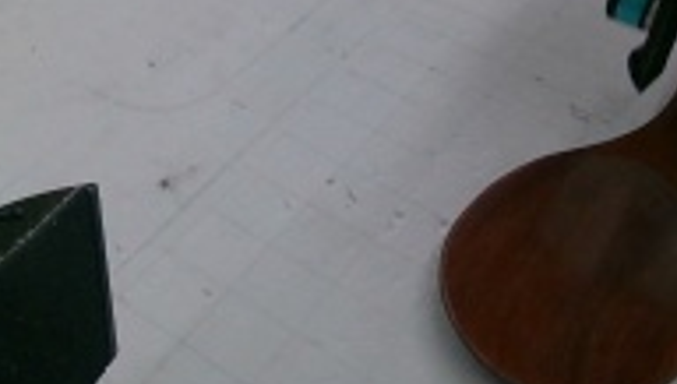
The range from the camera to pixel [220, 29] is 29.6 cm.
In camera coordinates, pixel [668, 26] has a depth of 24.5 cm.
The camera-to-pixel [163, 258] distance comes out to 22.8 cm.
